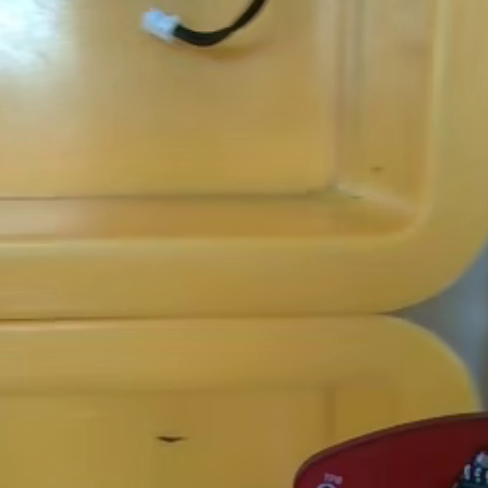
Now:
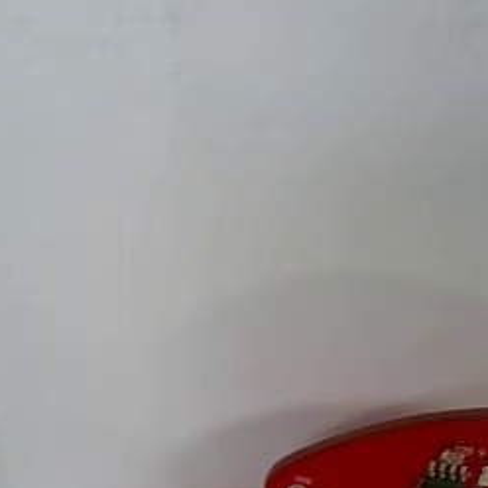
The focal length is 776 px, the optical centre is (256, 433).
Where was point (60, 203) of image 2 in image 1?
out of view
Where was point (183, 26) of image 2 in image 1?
out of view
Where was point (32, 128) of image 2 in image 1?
out of view
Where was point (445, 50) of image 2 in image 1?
out of view
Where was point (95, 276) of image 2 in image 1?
out of view
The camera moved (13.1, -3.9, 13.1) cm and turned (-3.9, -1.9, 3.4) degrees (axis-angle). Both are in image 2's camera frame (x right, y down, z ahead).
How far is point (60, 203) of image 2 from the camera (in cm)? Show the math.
In image 1: out of view, so can't triangulate
Estimated depth: about 8.7 cm
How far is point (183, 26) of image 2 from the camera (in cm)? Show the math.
In image 1: out of view, so can't triangulate
Estimated depth: about 8.1 cm
